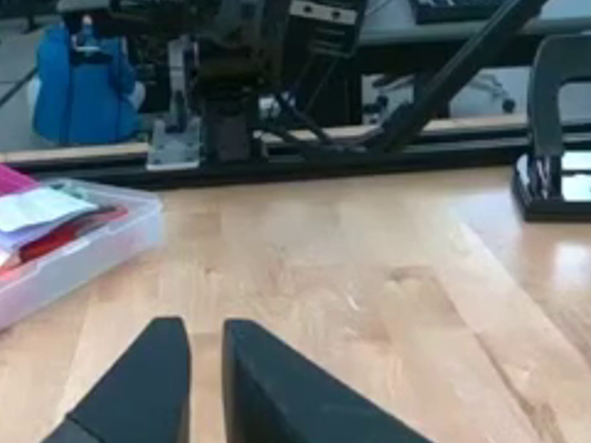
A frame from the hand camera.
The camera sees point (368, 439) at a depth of 3 inches.
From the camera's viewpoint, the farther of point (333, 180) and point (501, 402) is point (333, 180).
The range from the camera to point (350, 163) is 30 inches.
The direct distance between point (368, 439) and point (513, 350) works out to 16 inches.
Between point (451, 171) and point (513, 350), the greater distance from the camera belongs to point (451, 171).
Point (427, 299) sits 21 inches from the camera.
